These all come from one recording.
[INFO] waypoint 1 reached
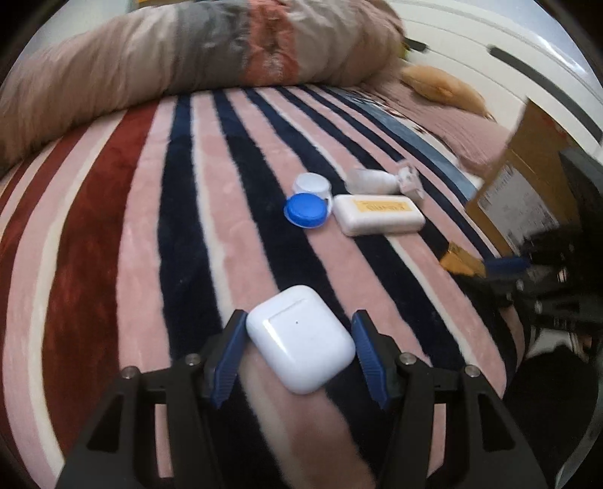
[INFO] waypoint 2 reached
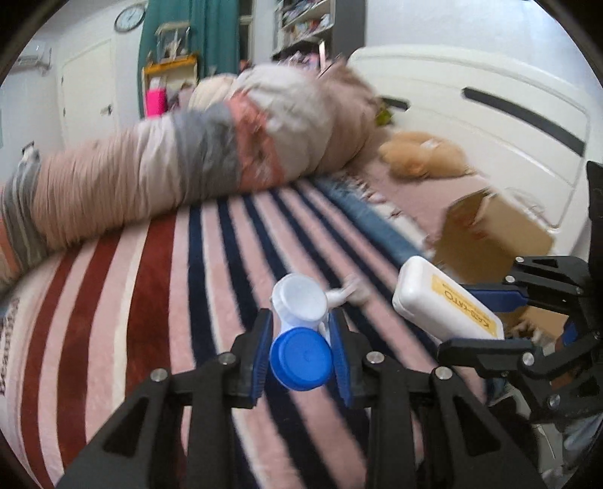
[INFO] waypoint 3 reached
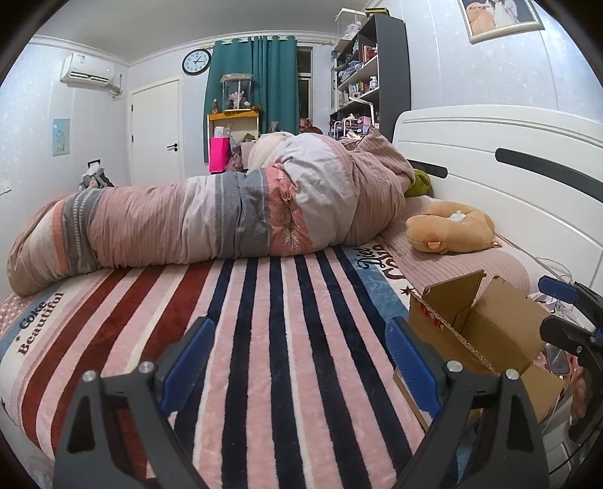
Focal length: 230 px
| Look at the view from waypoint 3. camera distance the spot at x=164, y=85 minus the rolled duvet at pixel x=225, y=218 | 151.0 cm |
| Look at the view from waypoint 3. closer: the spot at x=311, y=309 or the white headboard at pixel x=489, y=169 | The spot at x=311, y=309 |
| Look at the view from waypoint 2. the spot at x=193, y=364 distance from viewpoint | 23.6 cm |
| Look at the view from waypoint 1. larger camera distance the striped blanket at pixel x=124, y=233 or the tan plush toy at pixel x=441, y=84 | The tan plush toy |
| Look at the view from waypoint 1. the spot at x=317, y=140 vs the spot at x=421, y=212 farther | The spot at x=317, y=140 |
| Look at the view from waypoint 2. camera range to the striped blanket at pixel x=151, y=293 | 31.5 cm |
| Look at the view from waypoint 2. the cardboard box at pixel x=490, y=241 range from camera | 17.8 cm |
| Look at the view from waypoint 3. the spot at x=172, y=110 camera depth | 230.1 cm |
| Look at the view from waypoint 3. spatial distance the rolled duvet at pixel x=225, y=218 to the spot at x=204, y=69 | 299.4 cm |
